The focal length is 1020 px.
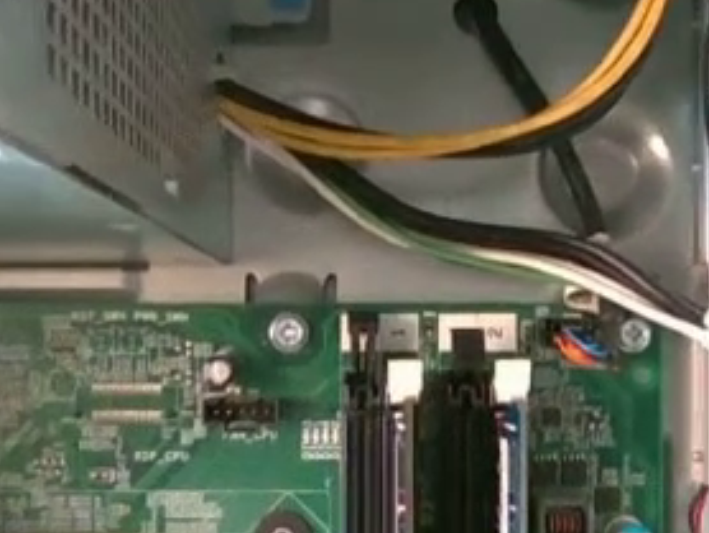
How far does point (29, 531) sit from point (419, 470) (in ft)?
0.27

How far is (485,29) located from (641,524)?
0.363 feet

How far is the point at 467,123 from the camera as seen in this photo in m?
0.23

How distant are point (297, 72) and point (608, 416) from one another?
100mm

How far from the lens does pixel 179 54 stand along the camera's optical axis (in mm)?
164

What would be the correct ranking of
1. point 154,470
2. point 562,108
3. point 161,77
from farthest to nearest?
point 154,470 > point 562,108 > point 161,77

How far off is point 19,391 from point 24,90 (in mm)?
140

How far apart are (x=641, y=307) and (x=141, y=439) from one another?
0.349 feet

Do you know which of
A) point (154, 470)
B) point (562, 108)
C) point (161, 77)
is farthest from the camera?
point (154, 470)

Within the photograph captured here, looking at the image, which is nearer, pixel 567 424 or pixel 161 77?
pixel 161 77

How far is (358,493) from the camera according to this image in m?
0.20

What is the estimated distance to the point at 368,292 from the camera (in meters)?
0.22

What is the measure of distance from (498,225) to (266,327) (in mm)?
53

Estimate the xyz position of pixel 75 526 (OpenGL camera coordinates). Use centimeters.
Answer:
(-5.9, -5.5, -20.8)

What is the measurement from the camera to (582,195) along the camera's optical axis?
22.0 centimetres

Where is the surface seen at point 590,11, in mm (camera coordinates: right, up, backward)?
(52, 56, -227)

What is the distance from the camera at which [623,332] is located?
210 mm

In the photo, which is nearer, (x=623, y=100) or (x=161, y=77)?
(x=161, y=77)

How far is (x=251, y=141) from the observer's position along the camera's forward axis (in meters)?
0.20

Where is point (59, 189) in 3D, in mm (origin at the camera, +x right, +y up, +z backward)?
(-32, 8, -110)

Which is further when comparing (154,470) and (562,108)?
(154,470)

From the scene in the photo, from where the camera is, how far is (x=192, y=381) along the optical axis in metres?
0.21

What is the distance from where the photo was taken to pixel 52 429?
0.691 feet
